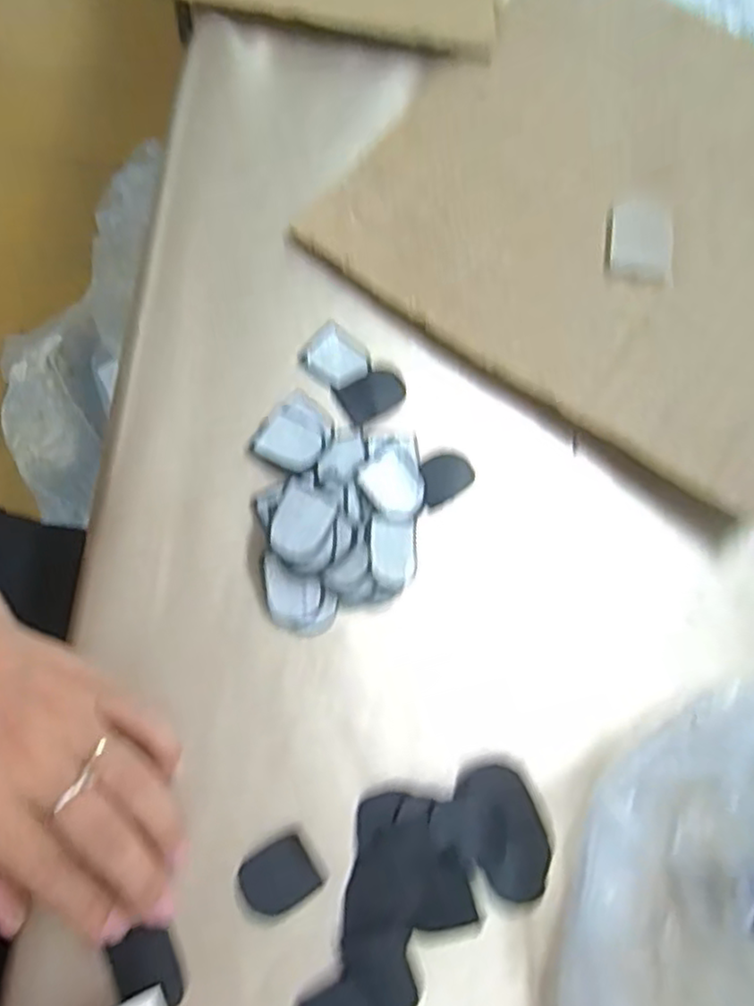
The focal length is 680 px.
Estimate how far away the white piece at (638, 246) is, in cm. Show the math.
Endpoints: (638, 198), (638, 283)
True size ≈ 4.6 cm
Size in the image = 283 - 198 = 85 px
Depth = focal length · true size / size in the image = 680 · 4.6 / 85 = 36.8 cm
